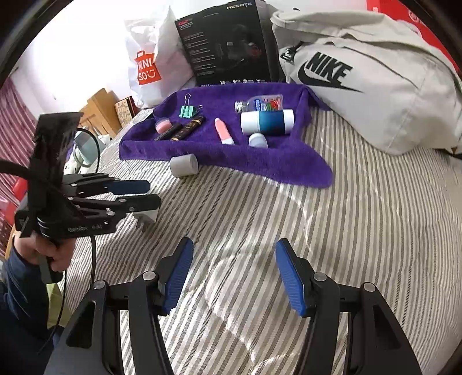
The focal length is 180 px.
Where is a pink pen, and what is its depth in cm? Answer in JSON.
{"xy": [220, 127], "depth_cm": 27.1}
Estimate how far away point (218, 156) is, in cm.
22.3
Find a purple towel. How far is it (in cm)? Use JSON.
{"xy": [289, 161], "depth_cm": 17.9}
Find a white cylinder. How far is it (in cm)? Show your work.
Position in the image: (183, 166)
Endpoints: (181, 155), (186, 176)
Apparent size = √((186 − 181)² + (176 − 155)²) = 22 px
Physical size ≈ 2.8 cm
Distance = focal length × physical size / apparent size = 180 × 2.8 / 22 = 22.9 cm
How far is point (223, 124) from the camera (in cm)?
27.5
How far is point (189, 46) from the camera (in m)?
0.322
